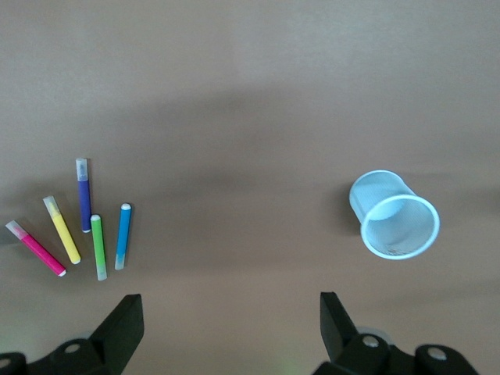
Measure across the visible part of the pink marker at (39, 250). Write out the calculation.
Actual size ≈ 13.4 cm
Edges: (9, 222), (64, 274)
Apparent size = √((64 − 9)² + (274 − 222)²) = 76 px
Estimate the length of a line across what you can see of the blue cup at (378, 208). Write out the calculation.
Actual size ≈ 12.6 cm
Edges: (352, 185), (425, 249)
Apparent size = √((425 − 352)² + (249 − 185)²) = 97 px
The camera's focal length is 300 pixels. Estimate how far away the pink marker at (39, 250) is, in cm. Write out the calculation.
Depth = focal length × actual size ÷ apparent size = 300 × 13.4 ÷ 76 = 52.9 cm
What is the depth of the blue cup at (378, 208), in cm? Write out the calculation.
Depth = focal length × actual size ÷ apparent size = 300 × 12.6 ÷ 97 = 39.0 cm
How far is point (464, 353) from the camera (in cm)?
54.0
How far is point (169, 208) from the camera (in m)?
0.50
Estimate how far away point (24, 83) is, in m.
0.45
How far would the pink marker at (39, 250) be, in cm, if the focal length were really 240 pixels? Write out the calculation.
Depth = focal length × actual size ÷ apparent size = 240 × 13.4 ÷ 76 = 42.3 cm
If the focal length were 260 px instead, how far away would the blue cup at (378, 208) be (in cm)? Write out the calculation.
Depth = focal length × actual size ÷ apparent size = 260 × 12.6 ÷ 97 = 33.8 cm
